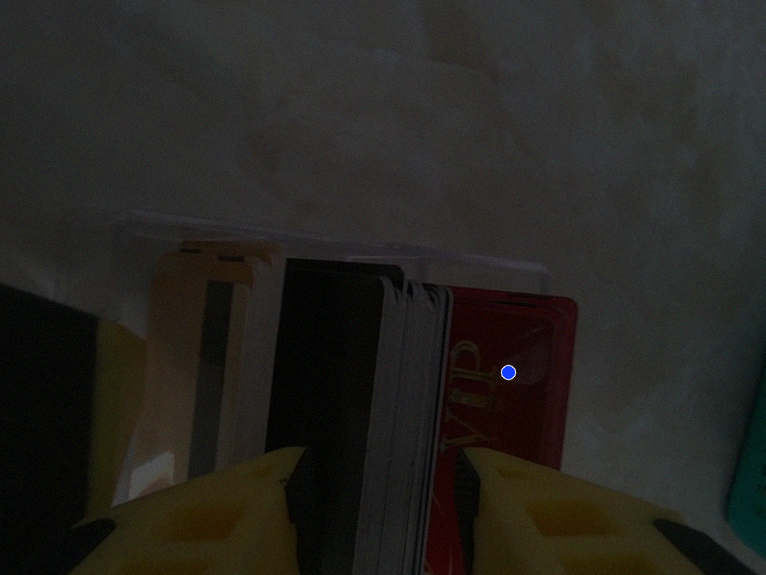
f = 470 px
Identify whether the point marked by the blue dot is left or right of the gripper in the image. Right
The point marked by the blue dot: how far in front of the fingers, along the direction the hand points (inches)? 0.8 in
